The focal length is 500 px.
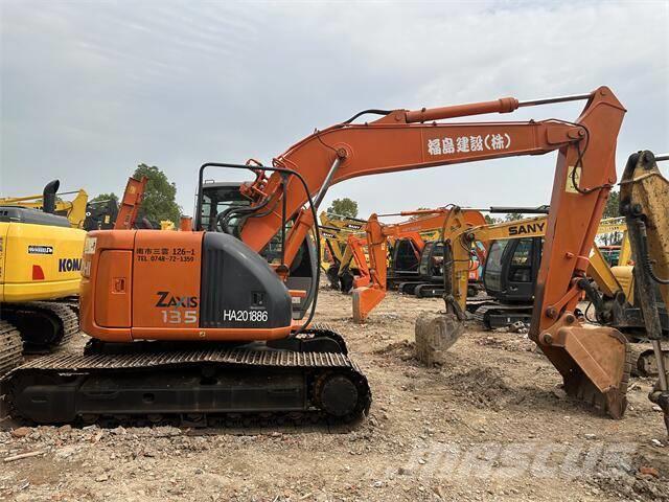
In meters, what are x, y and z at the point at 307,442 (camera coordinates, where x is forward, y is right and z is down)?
(4.28, -0.23, 1.64)

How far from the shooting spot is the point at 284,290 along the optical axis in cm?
471

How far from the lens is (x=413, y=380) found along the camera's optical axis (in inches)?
254

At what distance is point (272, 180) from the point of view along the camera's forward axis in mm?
5047

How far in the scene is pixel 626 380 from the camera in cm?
507

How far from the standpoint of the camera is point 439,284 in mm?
18609

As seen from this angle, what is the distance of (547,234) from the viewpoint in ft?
18.5

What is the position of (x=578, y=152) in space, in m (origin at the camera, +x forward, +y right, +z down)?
(5.47, 2.67, -1.08)

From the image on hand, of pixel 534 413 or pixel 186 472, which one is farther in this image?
pixel 534 413

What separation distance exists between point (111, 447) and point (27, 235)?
340 centimetres

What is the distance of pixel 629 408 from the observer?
5.40 meters

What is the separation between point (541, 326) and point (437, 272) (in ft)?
43.8

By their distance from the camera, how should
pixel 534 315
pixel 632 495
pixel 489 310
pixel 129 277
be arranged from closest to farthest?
1. pixel 632 495
2. pixel 129 277
3. pixel 534 315
4. pixel 489 310

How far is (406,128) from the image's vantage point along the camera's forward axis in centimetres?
539

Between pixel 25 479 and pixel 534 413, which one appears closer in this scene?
pixel 25 479

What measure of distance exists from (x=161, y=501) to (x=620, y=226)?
15102 millimetres

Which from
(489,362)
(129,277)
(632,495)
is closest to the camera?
(632,495)

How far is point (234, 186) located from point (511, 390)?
4.30m

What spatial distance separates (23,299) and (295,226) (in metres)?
3.68

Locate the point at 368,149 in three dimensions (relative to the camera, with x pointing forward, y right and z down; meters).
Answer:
(5.34, 0.36, -1.09)

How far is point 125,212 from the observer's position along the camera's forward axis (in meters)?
8.49

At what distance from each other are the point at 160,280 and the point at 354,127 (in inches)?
99.0

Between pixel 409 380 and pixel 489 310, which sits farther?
pixel 489 310
